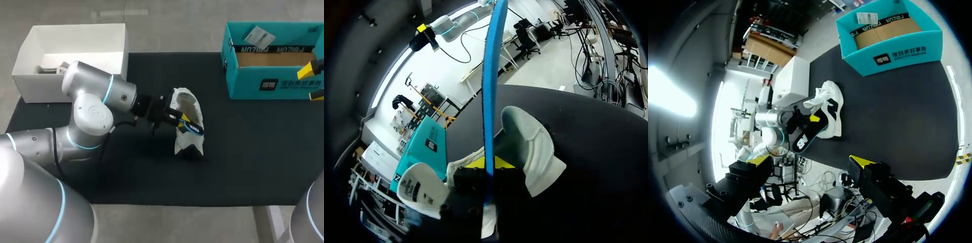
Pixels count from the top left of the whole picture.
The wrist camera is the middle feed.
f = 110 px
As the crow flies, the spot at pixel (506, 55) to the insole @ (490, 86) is 11 feet.
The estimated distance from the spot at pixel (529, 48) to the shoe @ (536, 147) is 12 feet.
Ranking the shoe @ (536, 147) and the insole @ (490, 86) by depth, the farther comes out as the shoe.
